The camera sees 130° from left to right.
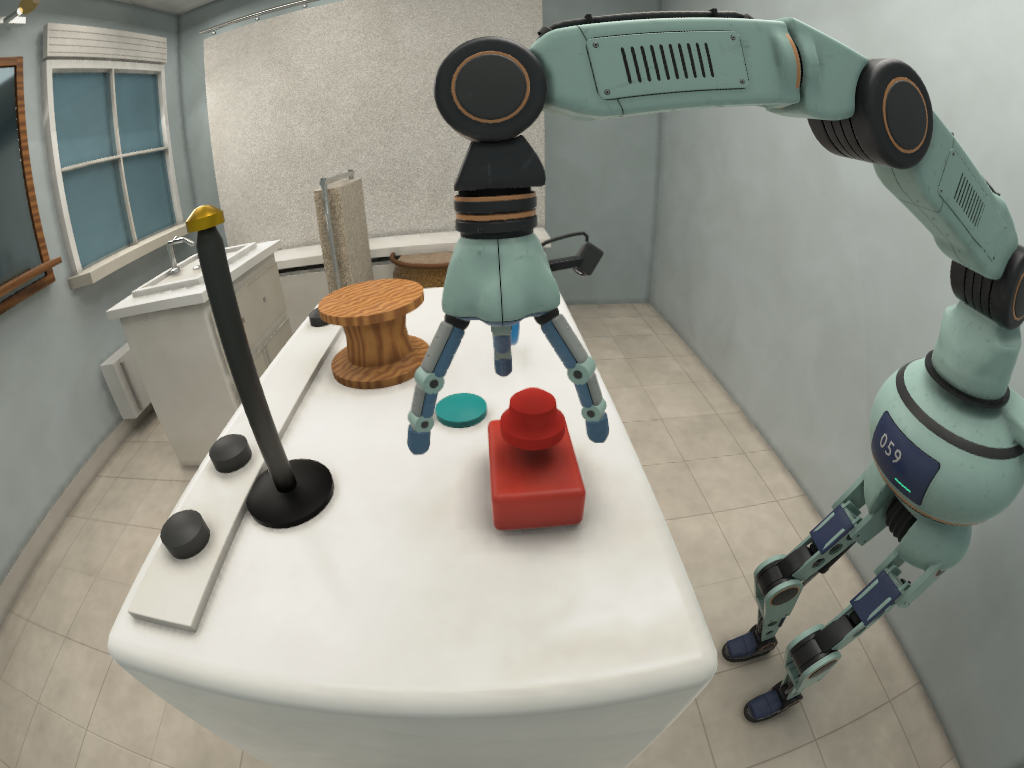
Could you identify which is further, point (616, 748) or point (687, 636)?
point (616, 748)

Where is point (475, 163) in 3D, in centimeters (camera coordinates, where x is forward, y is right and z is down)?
(26.8, -2.4, -14.2)

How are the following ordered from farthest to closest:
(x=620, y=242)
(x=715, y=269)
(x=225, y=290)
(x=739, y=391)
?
(x=620, y=242)
(x=715, y=269)
(x=739, y=391)
(x=225, y=290)

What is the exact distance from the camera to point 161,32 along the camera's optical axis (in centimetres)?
170.1

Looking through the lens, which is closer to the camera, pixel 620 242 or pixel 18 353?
pixel 18 353

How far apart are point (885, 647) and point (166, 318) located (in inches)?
108.19

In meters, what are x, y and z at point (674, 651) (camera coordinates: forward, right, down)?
(0.307, 0.132, 0.217)

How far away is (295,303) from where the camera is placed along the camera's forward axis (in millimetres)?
2424

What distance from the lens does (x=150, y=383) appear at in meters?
1.492

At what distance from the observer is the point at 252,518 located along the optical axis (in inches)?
17.12

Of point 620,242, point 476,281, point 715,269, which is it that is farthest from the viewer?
point 620,242

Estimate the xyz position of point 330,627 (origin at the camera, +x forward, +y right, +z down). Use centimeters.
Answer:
(33.1, -15.7, 21.1)

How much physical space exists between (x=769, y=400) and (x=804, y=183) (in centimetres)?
94.6

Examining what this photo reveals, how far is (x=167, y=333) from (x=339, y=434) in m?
1.402

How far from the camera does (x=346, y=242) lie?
71.07 inches

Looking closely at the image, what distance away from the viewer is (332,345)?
797 millimetres

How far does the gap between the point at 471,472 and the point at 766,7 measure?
7.103ft

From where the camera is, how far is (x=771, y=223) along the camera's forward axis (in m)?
1.637

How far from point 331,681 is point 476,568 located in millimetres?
168

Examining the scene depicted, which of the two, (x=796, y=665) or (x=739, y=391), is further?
(x=739, y=391)

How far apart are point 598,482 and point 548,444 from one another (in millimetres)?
106

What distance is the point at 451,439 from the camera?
0.560 meters

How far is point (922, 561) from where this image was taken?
51.8 centimetres
